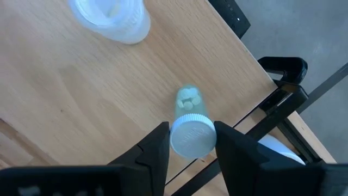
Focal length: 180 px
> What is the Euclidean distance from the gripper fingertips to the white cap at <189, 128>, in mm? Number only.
16
